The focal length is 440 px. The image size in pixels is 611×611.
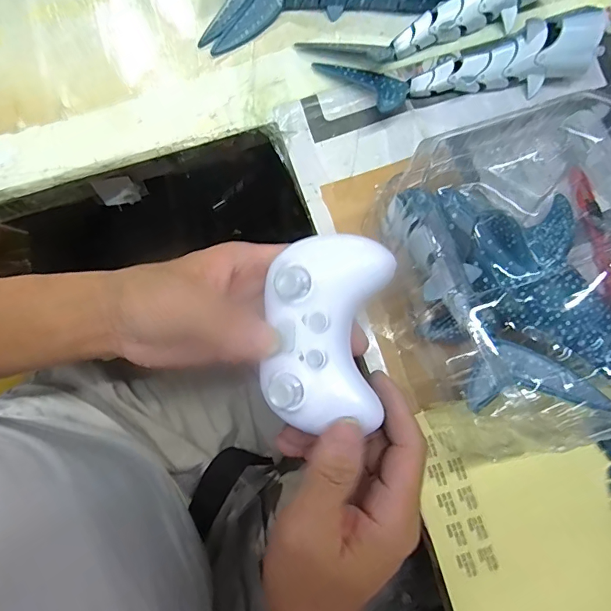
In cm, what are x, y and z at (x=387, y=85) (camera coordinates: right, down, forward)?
(6.6, -17.9, 36.4)

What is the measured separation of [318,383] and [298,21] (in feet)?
1.083

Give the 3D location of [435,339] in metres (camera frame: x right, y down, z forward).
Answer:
(0.095, 0.025, 0.327)

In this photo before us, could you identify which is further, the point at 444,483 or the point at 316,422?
the point at 444,483

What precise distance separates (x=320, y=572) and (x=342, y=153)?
0.992 ft

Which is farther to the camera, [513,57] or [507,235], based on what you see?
[513,57]

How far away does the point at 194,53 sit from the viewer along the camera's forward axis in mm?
389

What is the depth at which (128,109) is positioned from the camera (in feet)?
1.212

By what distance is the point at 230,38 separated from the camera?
1.253 ft

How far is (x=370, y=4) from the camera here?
0.387m

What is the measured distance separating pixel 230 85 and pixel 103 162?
126 millimetres

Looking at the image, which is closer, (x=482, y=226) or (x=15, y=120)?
(x=482, y=226)

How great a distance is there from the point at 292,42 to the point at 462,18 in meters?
0.142

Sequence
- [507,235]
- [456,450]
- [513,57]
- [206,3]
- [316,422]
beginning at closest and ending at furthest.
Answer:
[316,422] → [507,235] → [456,450] → [513,57] → [206,3]

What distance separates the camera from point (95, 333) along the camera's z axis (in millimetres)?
287

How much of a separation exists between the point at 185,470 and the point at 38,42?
41.8cm

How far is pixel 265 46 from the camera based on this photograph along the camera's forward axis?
0.384 metres

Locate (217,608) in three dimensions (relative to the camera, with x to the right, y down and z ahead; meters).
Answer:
(-0.078, 0.269, 0.386)

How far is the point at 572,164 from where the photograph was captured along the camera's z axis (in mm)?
365

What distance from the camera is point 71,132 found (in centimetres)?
36.4

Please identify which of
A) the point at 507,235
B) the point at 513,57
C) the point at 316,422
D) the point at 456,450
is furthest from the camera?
the point at 513,57

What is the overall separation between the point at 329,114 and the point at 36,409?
393 mm

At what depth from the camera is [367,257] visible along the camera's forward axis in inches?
9.43
